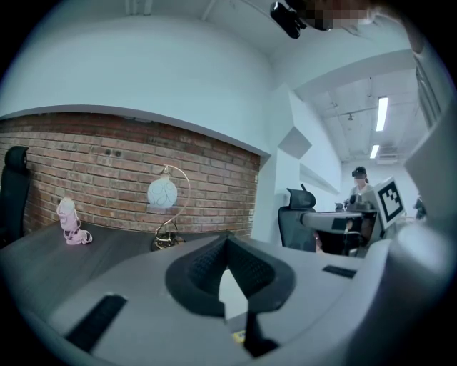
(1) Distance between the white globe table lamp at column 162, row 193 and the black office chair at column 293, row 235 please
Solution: About 855 mm
